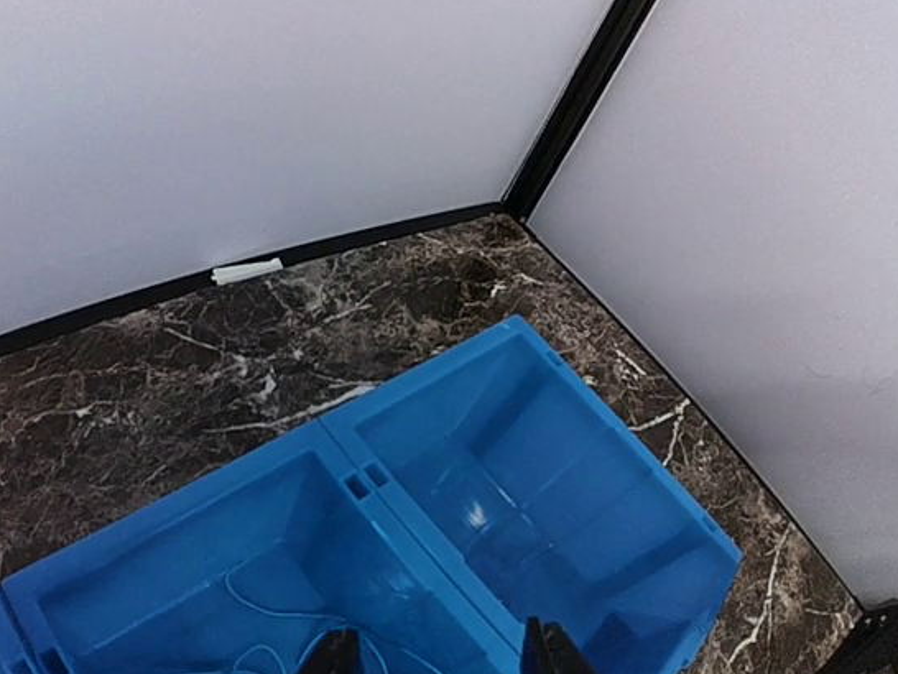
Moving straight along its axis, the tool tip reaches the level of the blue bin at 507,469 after 25.4 centimetres.
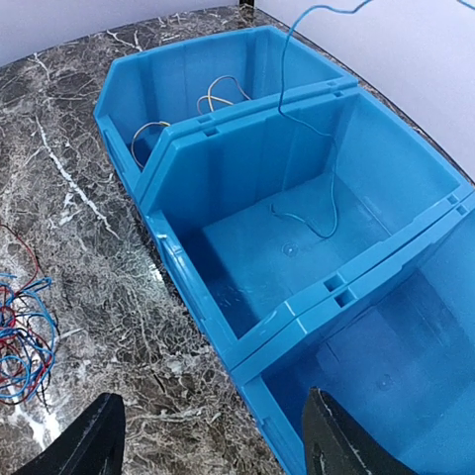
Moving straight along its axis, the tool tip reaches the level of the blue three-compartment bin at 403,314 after 16.1 centimetres.
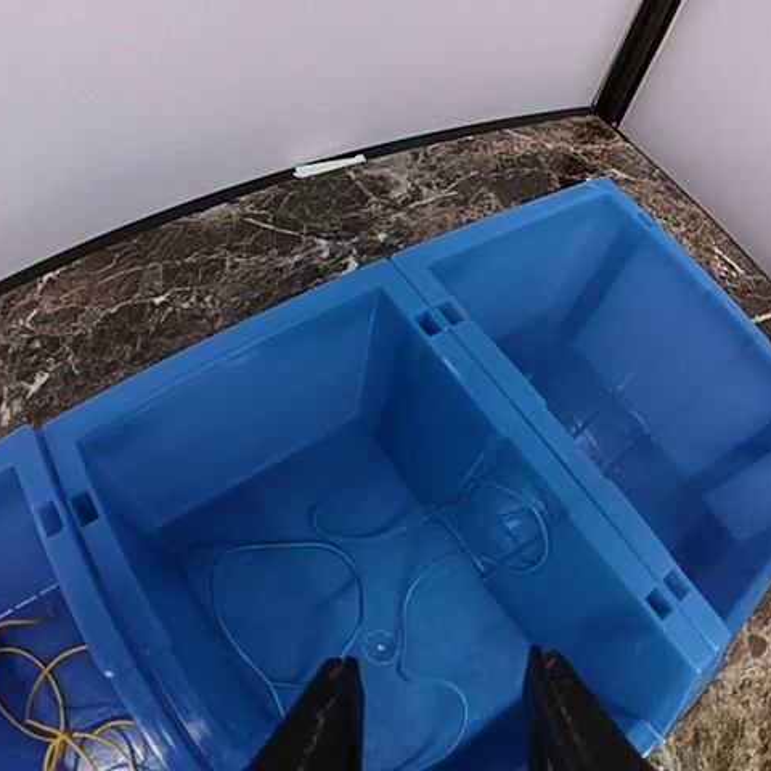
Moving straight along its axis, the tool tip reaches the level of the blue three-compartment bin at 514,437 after 10.8 centimetres.
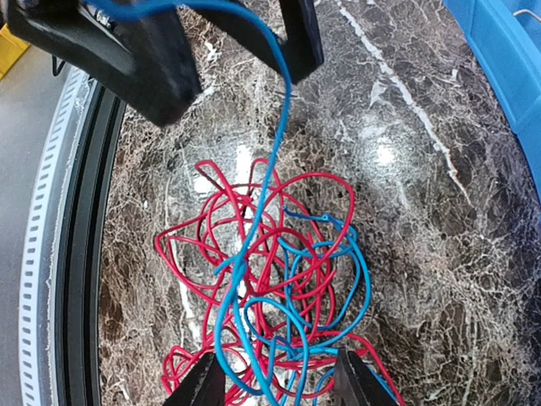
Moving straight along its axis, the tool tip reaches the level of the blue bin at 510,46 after 6.2 centimetres.
